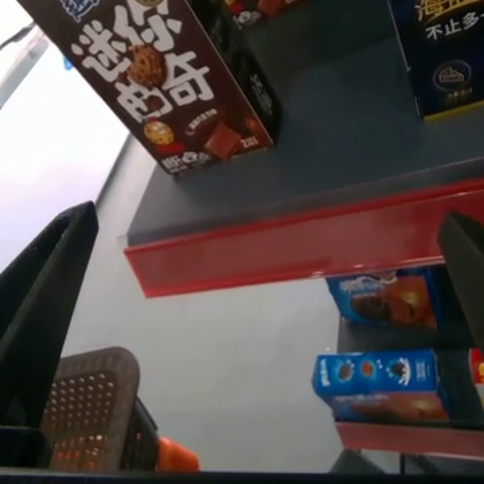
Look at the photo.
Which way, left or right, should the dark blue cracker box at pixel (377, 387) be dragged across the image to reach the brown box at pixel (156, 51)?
left

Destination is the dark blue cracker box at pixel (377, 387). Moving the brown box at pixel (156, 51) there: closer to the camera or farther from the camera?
farther

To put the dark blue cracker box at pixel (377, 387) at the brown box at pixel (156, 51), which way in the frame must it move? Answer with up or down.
up

